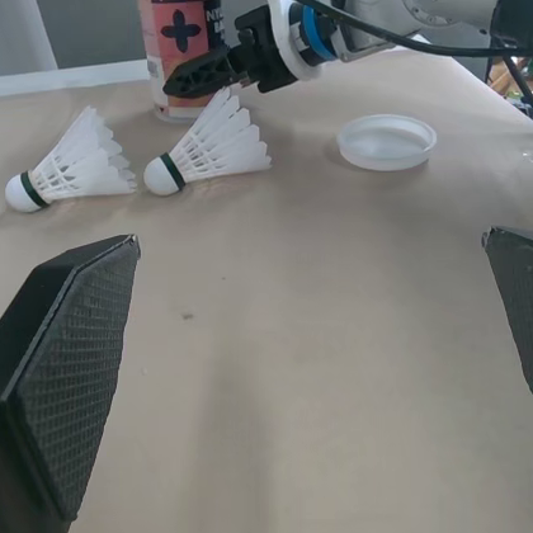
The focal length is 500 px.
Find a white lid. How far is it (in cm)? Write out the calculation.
Location: (383, 144)
Edge pixels: (338, 142), (435, 142)
Span in the image = 435 - 338 = 97 px
Actual span ~ 7.0 cm
Distance from the camera = focal length * actual span / span in the image = 500 * 7.0 / 97 = 36.1 cm
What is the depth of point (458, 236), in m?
0.27
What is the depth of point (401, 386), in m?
0.19
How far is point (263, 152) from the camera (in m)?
0.34
